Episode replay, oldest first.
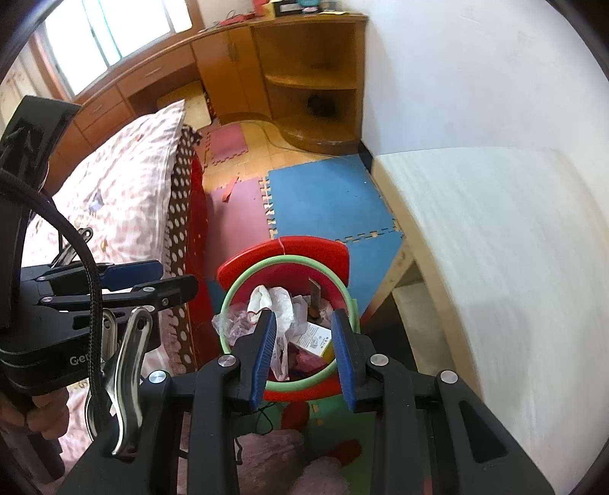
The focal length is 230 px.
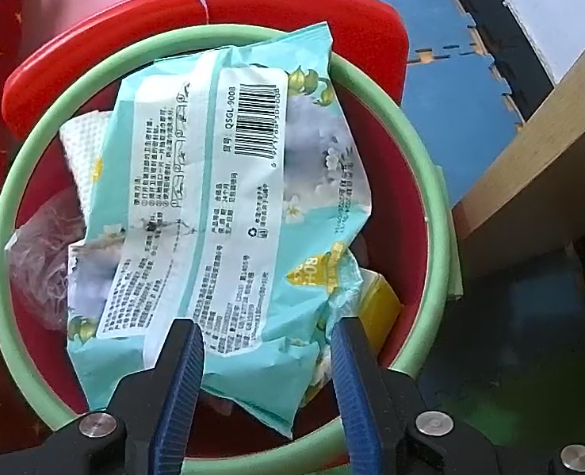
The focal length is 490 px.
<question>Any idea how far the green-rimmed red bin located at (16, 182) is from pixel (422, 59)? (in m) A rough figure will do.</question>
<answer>0.79 metres</answer>
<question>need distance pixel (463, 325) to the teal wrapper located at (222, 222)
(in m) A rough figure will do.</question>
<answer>0.60 metres</answer>
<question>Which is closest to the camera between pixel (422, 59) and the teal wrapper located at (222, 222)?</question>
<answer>The teal wrapper located at (222, 222)</answer>
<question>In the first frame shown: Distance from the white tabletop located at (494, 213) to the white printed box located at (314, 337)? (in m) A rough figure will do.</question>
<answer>0.36 metres</answer>
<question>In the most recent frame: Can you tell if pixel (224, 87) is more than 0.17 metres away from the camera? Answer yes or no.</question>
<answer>Yes</answer>
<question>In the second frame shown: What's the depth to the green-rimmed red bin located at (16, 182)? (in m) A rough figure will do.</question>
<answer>0.23 metres</answer>
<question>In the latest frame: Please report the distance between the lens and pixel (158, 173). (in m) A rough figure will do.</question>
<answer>0.22 metres</answer>
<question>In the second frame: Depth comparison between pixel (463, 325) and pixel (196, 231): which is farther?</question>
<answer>Pixel (463, 325)</answer>
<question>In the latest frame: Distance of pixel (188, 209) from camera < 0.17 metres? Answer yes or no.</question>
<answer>No</answer>
